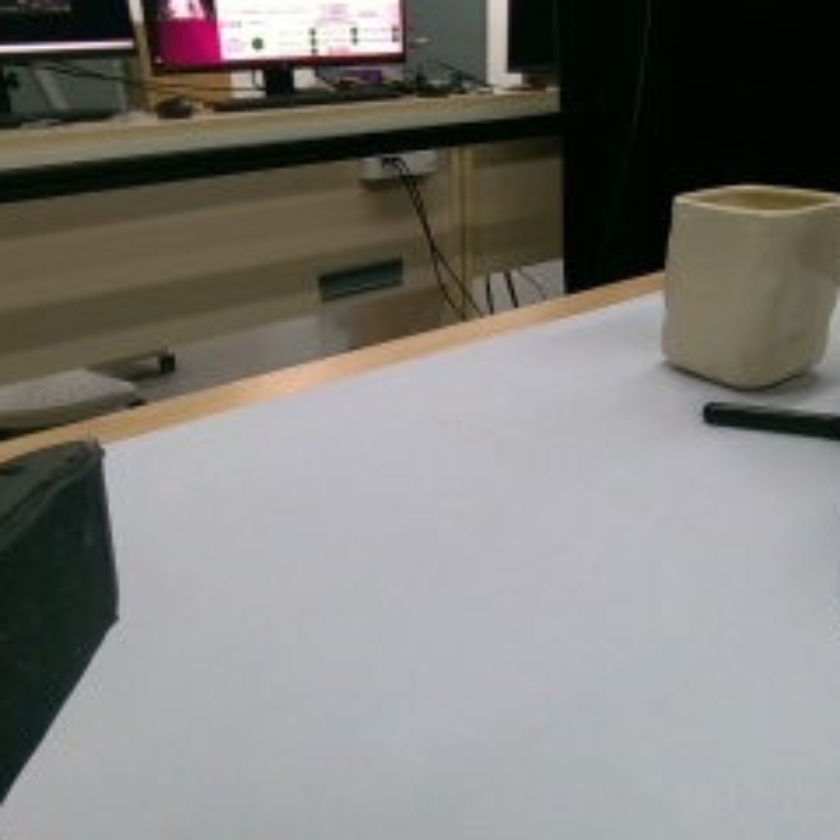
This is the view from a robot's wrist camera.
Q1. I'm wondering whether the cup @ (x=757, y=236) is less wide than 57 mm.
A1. Nope.

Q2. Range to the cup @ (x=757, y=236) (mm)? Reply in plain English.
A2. That's 416 mm.

